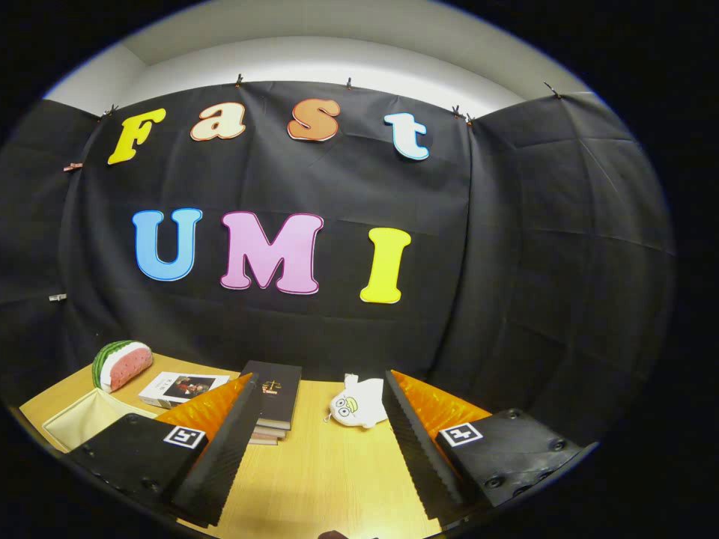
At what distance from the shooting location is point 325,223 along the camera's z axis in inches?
32.15

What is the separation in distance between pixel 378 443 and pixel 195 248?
0.897 meters

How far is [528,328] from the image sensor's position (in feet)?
2.298

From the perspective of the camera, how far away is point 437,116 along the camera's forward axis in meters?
0.869

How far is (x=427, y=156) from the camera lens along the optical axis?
87.5 cm

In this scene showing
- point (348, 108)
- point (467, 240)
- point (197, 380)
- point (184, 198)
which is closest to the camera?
point (197, 380)

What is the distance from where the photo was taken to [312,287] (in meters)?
0.831

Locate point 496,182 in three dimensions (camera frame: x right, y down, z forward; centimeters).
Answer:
(59.1, -41.9, 85.8)

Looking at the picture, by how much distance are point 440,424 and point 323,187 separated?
837 mm

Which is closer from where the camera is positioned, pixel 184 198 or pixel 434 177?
pixel 184 198

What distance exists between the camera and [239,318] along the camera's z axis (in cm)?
78.5

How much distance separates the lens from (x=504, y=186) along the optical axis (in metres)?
0.829

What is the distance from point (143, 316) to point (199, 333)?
11.08 inches

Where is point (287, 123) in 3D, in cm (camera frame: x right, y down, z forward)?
(-24.5, -63.3, 73.9)

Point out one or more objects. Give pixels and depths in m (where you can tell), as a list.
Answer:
- light wooden counter [319, 464]
- watermelon-slice toy [121, 364]
- white book [183, 388]: 0.451 m
- open pale storage box [83, 419]

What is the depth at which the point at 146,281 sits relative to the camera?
68.6 centimetres

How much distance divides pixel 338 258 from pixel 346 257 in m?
0.029

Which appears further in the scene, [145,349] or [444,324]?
[444,324]
